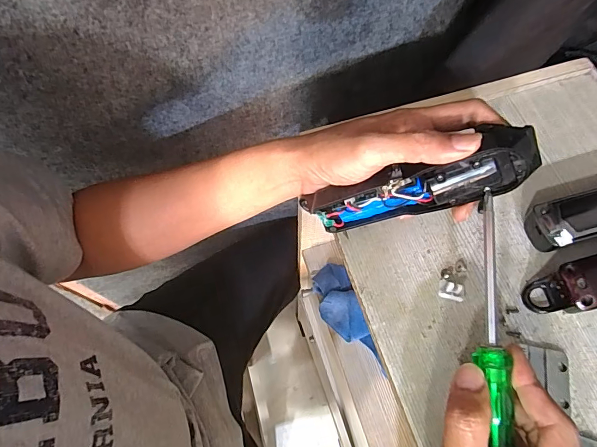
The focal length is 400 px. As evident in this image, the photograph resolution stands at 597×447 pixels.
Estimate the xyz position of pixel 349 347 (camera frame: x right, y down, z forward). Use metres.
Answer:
(0.071, 0.173, 0.561)

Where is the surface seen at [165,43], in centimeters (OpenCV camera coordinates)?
(-12.2, -16.5, 37.1)

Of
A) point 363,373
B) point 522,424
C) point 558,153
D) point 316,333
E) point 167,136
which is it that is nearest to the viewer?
point 522,424

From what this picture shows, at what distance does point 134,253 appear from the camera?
39.1cm

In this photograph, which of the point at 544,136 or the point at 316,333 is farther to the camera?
the point at 316,333

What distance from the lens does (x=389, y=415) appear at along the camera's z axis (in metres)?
0.527

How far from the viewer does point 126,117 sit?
0.432m

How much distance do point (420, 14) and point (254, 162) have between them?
27.0 centimetres

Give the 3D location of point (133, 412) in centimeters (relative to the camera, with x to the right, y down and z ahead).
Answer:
(-14.0, 16.1, 34.4)

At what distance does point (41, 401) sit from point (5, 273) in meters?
0.089

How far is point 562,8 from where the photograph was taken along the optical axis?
0.283 m

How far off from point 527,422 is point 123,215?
1.167 ft

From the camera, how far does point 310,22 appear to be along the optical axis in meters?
0.397

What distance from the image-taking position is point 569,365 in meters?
0.294

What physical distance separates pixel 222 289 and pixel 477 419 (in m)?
0.500

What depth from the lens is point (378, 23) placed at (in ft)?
1.416

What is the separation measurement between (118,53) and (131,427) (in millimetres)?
324

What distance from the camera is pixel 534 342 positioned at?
300 mm

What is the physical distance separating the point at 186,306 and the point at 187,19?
44.5 cm

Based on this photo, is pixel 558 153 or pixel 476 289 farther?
pixel 558 153

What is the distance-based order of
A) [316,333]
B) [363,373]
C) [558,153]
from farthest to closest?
[316,333] → [363,373] → [558,153]

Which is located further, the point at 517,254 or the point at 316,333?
the point at 316,333

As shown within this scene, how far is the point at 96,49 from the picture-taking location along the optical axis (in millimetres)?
351
